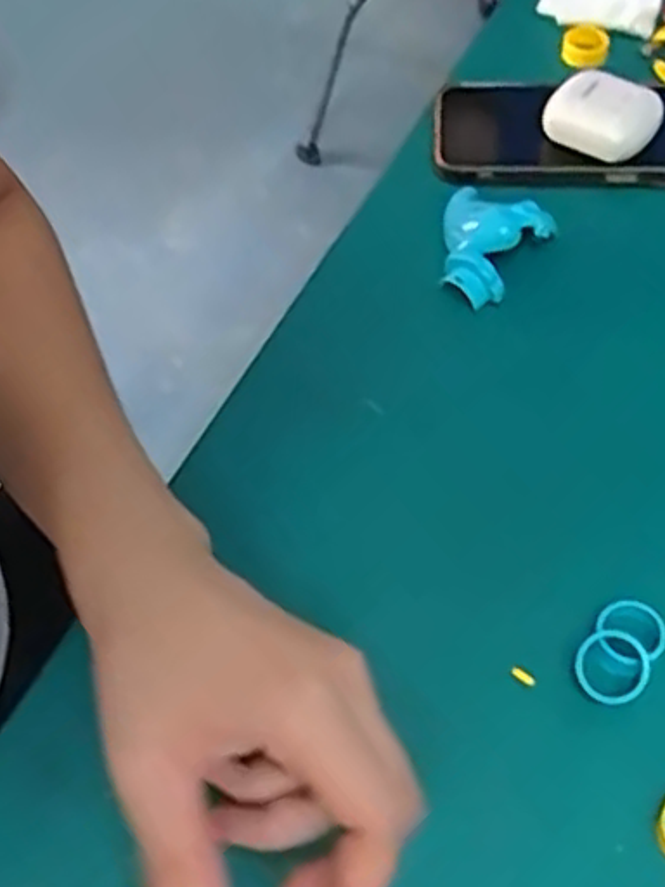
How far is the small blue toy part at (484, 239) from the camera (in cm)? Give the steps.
Edges: (534, 202), (461, 293)
Actual size ~ 5.5 cm
Size in pixels = sqrt((534 - 461)**2 + (293 - 202)**2) = 117 px
Focal length ~ 1020 px
Depth = focal length * actual size / size in pixels = 1020 * 5.5 / 117 = 47.9 cm
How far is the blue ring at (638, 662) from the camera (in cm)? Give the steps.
Edges: (573, 668), (651, 668)
Actual size ~ 2.8 cm
Size in pixels = 651 - 573 = 78 px
Depth = focal length * actual size / size in pixels = 1020 * 2.8 / 78 = 36.6 cm
